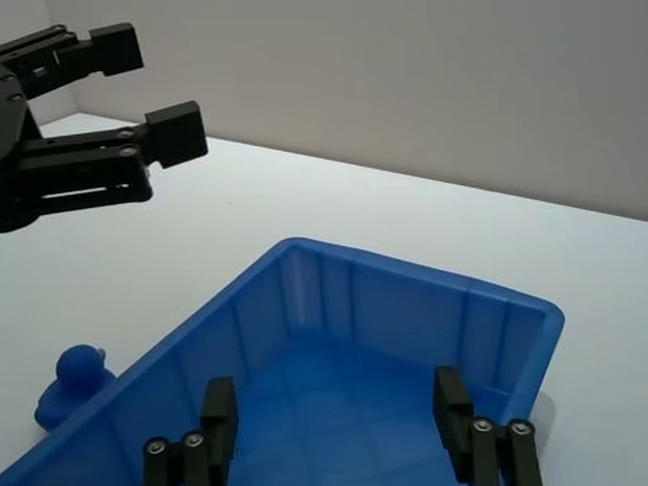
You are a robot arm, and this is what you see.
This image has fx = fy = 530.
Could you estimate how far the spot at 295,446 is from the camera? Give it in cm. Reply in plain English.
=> About 29.3 centimetres.
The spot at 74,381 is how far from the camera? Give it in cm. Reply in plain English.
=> 31.0 centimetres or so.
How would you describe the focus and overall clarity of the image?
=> The image is slightly soft and low in resolution, but the main objects are clearly discernible.
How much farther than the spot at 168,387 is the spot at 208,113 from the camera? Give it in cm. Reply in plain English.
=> Just about 42.3 centimetres.
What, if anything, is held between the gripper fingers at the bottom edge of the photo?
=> Nothing
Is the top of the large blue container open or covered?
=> Open
